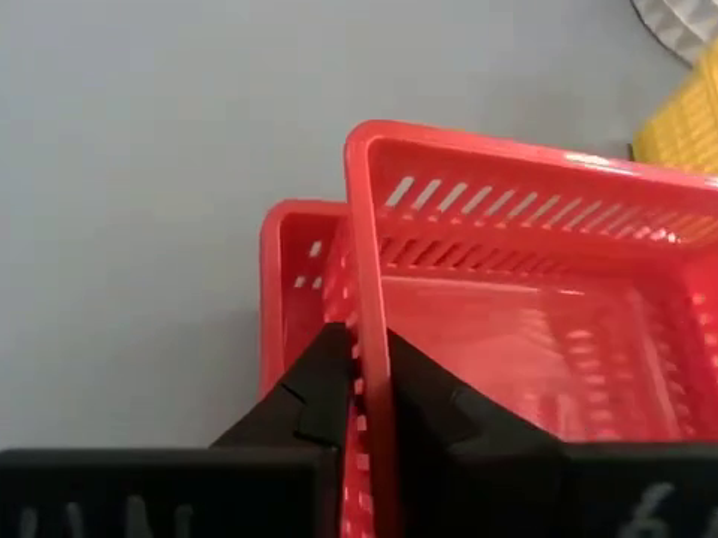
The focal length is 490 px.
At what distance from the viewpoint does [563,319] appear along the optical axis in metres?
0.174

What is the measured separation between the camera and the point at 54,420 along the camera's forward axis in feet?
0.504

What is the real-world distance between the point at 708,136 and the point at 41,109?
0.301 meters

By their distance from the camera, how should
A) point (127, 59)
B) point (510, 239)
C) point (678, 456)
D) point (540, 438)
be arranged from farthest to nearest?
point (127, 59) > point (510, 239) > point (540, 438) > point (678, 456)

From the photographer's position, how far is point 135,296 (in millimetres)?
176

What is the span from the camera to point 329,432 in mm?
62

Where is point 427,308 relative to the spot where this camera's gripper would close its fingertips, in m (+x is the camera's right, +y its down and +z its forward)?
(0.020, -0.005, 0.049)

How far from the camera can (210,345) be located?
179mm

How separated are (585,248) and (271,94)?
0.151m

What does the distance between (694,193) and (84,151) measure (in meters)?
0.209

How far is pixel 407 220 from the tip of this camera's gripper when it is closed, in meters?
0.041

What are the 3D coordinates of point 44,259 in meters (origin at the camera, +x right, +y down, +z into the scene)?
(-0.116, -0.004, 0.170)

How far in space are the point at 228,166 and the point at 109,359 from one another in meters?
0.092

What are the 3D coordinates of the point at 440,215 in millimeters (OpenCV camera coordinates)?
(22, -14, 134)

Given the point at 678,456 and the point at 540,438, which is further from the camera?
the point at 540,438

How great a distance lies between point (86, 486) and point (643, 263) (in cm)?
18.4

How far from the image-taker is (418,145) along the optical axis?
0.352 feet

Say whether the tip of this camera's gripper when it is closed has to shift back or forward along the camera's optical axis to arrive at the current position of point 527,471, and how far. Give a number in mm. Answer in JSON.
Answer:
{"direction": "back", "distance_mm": 68}

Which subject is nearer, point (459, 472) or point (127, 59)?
point (459, 472)

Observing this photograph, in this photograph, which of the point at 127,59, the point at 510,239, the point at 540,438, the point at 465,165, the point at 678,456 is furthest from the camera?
the point at 127,59

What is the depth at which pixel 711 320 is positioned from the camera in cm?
17.9

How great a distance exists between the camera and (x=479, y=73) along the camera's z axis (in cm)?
27.7

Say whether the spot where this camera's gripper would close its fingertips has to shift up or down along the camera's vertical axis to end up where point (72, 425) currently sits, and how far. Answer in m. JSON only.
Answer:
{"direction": "down", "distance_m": 0.034}

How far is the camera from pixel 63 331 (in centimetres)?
16.4

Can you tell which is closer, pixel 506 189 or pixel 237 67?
pixel 506 189

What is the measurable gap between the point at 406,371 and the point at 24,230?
16.2 cm

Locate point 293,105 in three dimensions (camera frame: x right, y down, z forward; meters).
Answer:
(-0.031, -0.077, 0.229)
